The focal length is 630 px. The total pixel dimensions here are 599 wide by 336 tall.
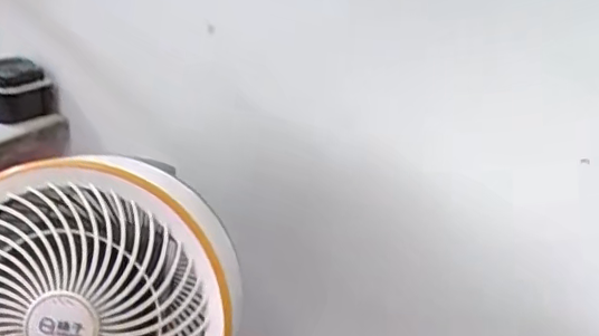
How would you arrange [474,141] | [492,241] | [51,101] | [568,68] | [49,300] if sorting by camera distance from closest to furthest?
[568,68], [474,141], [49,300], [492,241], [51,101]

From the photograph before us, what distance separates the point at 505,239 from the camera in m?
0.525

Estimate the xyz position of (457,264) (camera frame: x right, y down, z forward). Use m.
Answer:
(0.142, 0.086, 0.565)

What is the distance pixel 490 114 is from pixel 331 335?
405 mm

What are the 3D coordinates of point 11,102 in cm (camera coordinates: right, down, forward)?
(-33.5, -7.7, 71.9)

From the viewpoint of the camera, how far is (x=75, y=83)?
0.728 m

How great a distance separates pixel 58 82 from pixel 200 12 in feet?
1.283

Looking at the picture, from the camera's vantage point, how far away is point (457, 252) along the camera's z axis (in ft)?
1.813

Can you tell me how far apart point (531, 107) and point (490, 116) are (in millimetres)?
23

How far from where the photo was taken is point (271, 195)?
1.987 ft

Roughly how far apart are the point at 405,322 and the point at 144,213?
321mm

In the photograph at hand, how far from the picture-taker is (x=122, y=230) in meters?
0.456

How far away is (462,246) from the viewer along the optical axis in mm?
543

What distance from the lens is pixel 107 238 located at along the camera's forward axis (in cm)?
45.6

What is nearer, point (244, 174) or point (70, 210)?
point (70, 210)

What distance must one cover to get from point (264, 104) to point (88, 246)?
6.56 inches

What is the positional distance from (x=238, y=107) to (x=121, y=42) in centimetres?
16.8

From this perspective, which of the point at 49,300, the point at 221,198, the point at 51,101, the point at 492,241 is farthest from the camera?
the point at 51,101

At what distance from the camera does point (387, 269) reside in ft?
1.959

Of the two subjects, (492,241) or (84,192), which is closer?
(84,192)

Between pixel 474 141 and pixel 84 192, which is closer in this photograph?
pixel 474 141

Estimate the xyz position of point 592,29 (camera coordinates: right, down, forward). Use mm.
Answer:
(135, -64, 290)

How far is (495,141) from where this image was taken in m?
0.400
